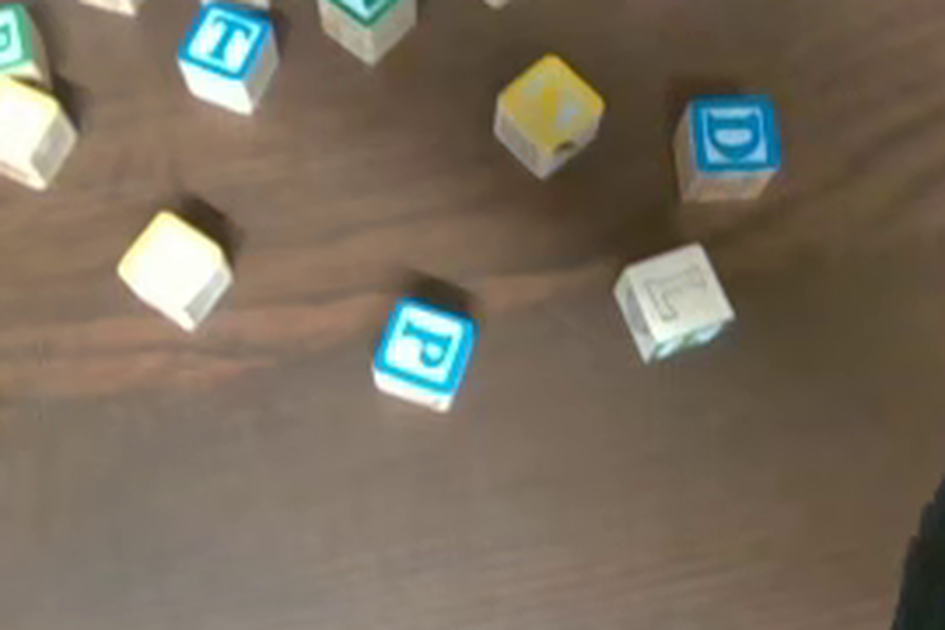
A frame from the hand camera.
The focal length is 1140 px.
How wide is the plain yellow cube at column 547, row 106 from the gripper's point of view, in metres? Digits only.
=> 0.038
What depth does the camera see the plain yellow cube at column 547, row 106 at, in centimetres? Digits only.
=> 44.5
